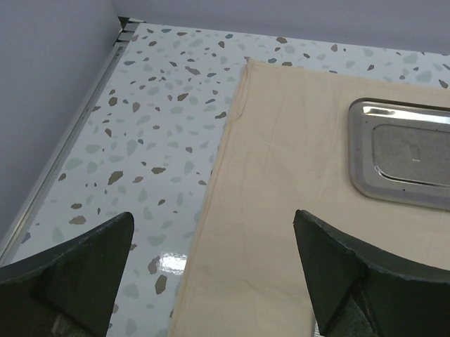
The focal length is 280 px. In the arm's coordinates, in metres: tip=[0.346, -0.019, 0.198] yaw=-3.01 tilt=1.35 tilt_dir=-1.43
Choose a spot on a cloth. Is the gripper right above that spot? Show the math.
Cloth: pixel (282, 161)
Spot straight below the gripper: (225, 271)
Gap right in the picture ≈ 0.076 m
Gap up in the picture ≈ 0.140 m
Picture right, in the arm's axes = (cos(yaw), sin(yaw)) = (cos(-3.01), sin(-3.01)) = (-0.991, -0.131)
Picture up, in the arm's axes = (-sin(yaw), cos(yaw)) = (0.131, -0.991)
Move = gap right × picture right + gap up × picture up = 0.076 × (-0.991, -0.131) + 0.140 × (0.131, -0.991) = (-0.057, -0.149) m
New position = tip + move = (0.346, -0.019) + (-0.057, -0.149) = (0.289, -0.168) m
Length of the move = √((-0.057)² + (-0.149)²) = 0.160 m
Lined up (within 0.02 m)? 0.160 ≥ 0.02, so no
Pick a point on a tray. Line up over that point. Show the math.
Tray: pixel (399, 140)
Spot straight below the gripper: (225, 271)
Gap right in the picture ≈ 0.245 m
Gap up in the picture ≈ 0.172 m
Picture right, in the arm's axes = (cos(yaw), sin(yaw)) = (cos(-3.01), sin(-3.01)) = (-0.991, -0.131)
Picture up, in the arm's axes = (-sin(yaw), cos(yaw)) = (0.131, -0.991)
Move = gap right × picture right + gap up × picture up = 0.245 × (-0.991, -0.131) + 0.172 × (0.131, -0.991) = (-0.220, -0.203) m
New position = tip + move = (0.346, -0.019) + (-0.220, -0.203) = (0.126, -0.222) m
Length of the move = √((-0.220)² + (-0.203)²) = 0.299 m
Lined up before the move (within 0.02 m)? 0.299 ≥ 0.02, so no
